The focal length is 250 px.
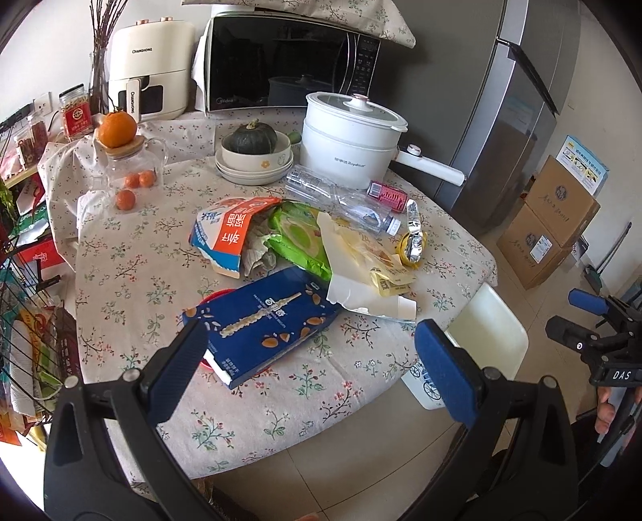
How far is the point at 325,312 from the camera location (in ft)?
0.966

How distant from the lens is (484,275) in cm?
42.5

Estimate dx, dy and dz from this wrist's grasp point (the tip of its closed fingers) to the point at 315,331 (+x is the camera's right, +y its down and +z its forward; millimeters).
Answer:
(6, 56, 144)

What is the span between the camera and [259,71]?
1.489 ft

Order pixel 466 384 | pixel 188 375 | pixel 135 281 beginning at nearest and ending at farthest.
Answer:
pixel 466 384 < pixel 188 375 < pixel 135 281

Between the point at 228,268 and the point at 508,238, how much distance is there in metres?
1.334

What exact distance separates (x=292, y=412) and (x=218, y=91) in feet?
2.011

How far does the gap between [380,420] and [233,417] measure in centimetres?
44.3

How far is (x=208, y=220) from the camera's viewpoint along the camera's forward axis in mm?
351

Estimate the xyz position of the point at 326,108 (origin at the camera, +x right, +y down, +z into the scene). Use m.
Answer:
(0.030, -0.277, 0.417)

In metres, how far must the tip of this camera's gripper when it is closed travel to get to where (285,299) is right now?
0.161

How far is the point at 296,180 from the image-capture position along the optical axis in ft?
1.455

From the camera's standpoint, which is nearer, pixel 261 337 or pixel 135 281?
pixel 261 337

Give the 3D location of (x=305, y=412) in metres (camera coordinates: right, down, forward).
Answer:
(-0.006, 0.177, 0.230)

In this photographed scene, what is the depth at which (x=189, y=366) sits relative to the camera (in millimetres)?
86

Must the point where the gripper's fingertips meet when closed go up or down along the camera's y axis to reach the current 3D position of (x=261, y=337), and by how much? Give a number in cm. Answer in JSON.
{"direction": "down", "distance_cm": 5.0}

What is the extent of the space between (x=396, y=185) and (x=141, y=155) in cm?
60.0

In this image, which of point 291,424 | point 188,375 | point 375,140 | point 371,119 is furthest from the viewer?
point 375,140

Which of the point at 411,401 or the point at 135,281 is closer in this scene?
the point at 135,281

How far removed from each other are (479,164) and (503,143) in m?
0.140

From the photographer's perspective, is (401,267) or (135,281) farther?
(401,267)

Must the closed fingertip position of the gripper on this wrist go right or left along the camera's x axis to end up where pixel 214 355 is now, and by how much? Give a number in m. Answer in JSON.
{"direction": "left", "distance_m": 0.087}

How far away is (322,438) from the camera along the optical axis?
44.3cm

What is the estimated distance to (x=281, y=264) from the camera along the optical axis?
1.200 ft

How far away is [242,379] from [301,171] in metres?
0.370

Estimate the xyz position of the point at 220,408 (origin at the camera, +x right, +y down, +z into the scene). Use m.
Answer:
(-0.097, 0.170, 0.215)

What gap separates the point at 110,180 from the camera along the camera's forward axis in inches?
13.06
